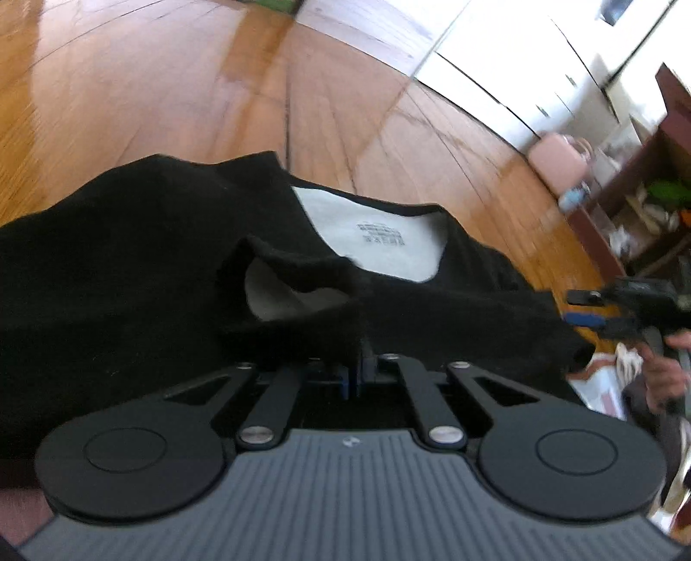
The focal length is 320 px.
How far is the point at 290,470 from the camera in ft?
0.17

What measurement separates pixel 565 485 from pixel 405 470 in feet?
0.10

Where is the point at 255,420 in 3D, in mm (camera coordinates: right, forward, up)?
(-23, 67, -33)

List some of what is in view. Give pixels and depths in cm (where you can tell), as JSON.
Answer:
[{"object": "printed neck label", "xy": [382, 235]}, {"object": "dark wooden shelf", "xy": [639, 203]}, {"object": "pink stool", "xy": [557, 160], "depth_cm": 110.0}, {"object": "black shirt", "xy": [143, 268]}]

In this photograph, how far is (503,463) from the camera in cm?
5.0

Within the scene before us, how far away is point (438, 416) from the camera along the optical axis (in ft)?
0.23

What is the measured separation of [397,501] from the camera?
1.74 inches

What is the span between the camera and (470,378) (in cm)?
8.8

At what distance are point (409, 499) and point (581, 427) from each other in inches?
1.79

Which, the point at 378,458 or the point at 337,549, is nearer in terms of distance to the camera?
the point at 337,549

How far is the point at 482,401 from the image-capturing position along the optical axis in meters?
0.07

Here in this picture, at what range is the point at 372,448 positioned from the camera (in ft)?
0.19

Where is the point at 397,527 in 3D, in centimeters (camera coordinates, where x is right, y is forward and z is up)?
(0.7, 3.9, -3.9)

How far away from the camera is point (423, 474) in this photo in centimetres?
5.0

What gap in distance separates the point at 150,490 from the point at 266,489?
0.074 ft

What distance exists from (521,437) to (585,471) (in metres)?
0.02
